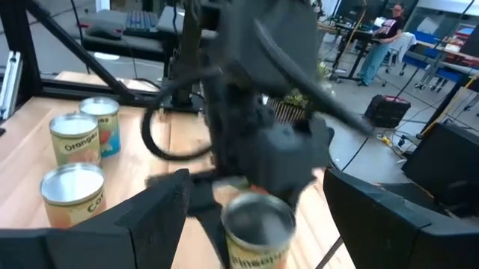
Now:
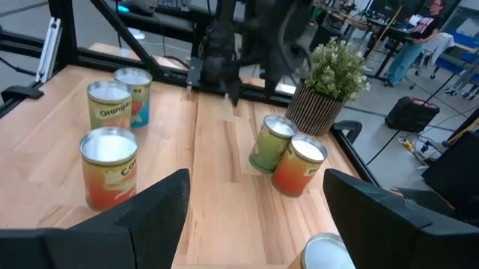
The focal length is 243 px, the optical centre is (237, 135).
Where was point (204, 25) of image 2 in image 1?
[172, 47]
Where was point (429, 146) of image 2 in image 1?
[406, 140]
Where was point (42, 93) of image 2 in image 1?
[3, 131]
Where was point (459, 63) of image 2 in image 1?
[422, 58]
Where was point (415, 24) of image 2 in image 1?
[379, 25]
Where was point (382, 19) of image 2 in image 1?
[349, 22]
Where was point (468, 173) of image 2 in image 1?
[442, 162]
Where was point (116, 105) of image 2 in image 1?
[81, 138]
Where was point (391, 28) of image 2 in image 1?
[358, 31]
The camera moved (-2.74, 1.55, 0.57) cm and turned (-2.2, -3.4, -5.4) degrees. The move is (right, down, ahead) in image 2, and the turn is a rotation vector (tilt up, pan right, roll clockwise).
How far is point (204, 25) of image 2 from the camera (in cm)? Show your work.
In image 1: (172, 47)
Lens distortion: small
With the camera's turn undone = (172, 47) rotated by (2.2, 3.4, 5.4) degrees = (195, 32)
Disparity in x = 195 - 204 = -9 px, too small to triangulate
Depth by eye ≈ 92.3 cm
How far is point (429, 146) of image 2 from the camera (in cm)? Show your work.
In image 1: (406, 140)
Lens distortion: small
With the camera's turn undone = (406, 140) rotated by (2.2, 3.4, 5.4) degrees = (427, 148)
Disparity in x = 427 - 429 = -2 px, too small to triangulate
Depth by eye ≈ 286.7 cm
